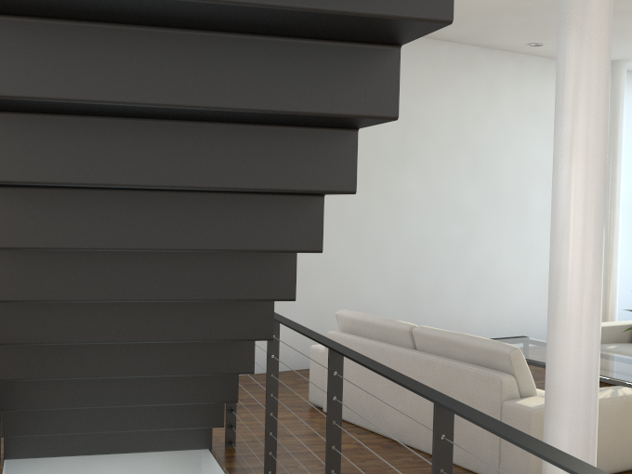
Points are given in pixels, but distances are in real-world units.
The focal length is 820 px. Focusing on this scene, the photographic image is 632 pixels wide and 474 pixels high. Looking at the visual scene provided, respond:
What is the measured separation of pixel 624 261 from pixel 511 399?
4618mm

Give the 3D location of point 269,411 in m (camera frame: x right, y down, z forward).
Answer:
(-0.18, 0.67, 3.15)

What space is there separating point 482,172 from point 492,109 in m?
0.51

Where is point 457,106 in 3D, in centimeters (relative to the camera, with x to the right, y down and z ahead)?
(109, -101, 642)

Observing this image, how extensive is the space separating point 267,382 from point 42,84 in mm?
1785

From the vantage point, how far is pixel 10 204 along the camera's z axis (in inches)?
81.8

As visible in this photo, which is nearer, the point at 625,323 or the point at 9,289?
the point at 9,289

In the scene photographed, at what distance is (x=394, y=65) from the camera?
187cm

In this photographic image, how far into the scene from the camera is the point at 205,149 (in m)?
1.99

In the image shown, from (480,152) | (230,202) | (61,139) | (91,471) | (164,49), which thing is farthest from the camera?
(480,152)

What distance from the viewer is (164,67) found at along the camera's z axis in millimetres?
1704

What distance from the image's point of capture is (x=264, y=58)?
69.7 inches

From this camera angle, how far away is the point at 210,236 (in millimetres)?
2249

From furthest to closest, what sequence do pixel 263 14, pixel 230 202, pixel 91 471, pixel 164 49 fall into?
pixel 91 471, pixel 230 202, pixel 164 49, pixel 263 14

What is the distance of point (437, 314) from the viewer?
6398 millimetres

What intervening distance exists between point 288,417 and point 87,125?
2.81 m

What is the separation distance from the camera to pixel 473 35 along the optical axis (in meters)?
6.11

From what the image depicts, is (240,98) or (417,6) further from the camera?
(240,98)

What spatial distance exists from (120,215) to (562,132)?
4.20 ft

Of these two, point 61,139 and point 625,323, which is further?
point 625,323

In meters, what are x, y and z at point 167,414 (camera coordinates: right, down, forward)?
(-0.63, 0.75, 3.46)

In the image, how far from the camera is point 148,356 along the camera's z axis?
9.64ft

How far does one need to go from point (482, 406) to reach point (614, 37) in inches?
144
